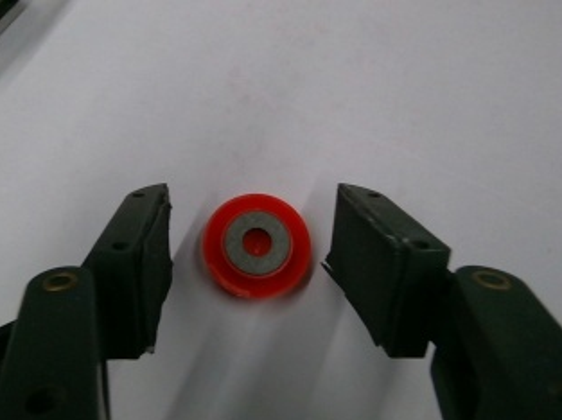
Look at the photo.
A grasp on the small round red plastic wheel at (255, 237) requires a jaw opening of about 2.9 cm.
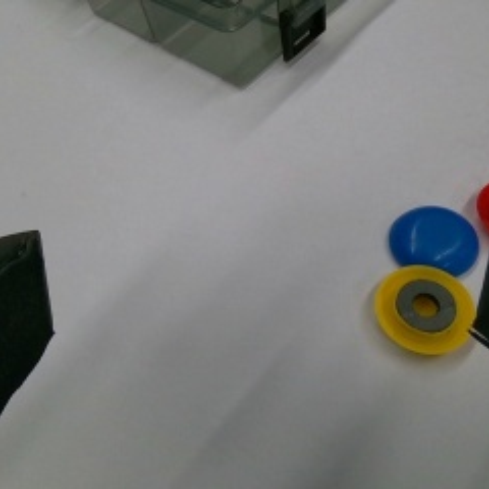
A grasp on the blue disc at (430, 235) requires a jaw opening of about 2.9 cm.
